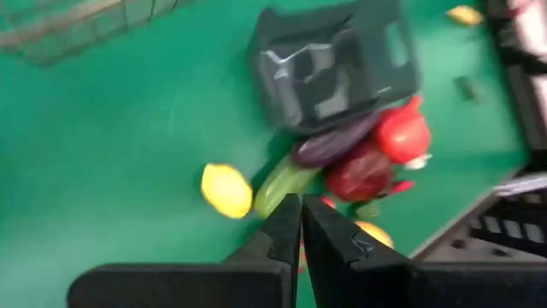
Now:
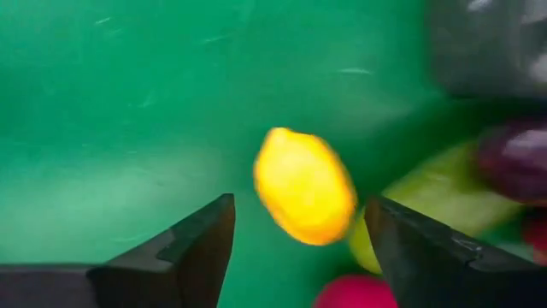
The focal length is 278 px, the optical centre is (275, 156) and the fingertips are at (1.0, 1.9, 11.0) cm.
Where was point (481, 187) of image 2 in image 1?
[301, 167]
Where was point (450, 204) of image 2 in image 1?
[291, 179]
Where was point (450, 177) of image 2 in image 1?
[288, 166]
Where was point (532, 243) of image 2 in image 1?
[330, 185]
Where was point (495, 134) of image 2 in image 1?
[295, 147]
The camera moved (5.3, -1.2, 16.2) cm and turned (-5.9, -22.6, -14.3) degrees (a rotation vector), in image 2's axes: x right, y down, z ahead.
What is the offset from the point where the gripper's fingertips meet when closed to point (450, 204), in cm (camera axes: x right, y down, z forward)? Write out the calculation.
In image 1: (291, 179)
Lens distortion: small
Without the rotation = (291, 179) rotated by (5.9, 22.6, 14.3) degrees = (405, 169)
Parallax in x = 405 - 450 = -45 px
Pixels from centre = 405 - 275 = 130 px
Depth = (focal length · move right - pixels from centre · move ahead) / parallax = (278 · 5.3 - 130 · 16.2) / (-45) = (1473.4 - 2106) / (-45) = -632.6 / (-45) = 14.1 cm
Right of the camera = (x - centre x) · depth / focal length = (450 - 275) · 14.1 / 278 = 8.9 cm
Down from the camera = (y - centre y) · depth / focal length = (204 - 156) · 14.1 / 278 = 2.4 cm
From the fingertips = (right, down, depth) - fingertips = (8.9, 2.4, 14.1) - (1.0, 1.9, 11.0) = (7.9, 0.5, 3.1) cm
Between the fingers? no
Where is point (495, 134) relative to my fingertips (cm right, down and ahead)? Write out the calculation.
In image 1: (295, 147)
Lens distortion: small
Without the rotation = (295, 147) rotated by (5.9, 22.6, 14.3) degrees = (420, 136)
Parallax in x = 420 - 495 = -75 px
Pixels from centre = 420 - 275 = 145 px
Depth = (focal length · move right - pixels from centre · move ahead) / parallax = (278 · 5.3 - 145 · 16.2) / (-75) = (1473.4 - 2349) / (-75) = -875.6 / (-75) = 11.7 cm
Right of the camera = (x - centre x) · depth / focal length = (495 - 275) · 11.7 / 278 = 9.3 cm
Down from the camera = (y - centre y) · depth / focal length = (134 - 156) · 11.7 / 278 = -0.9 cm
From the fingertips = (right, down, depth) - fingertips = (9.3, -0.9, 11.7) - (1.0, 1.9, 11.0) = (8.3, -2.8, 0.7) cm
Between the fingers? no
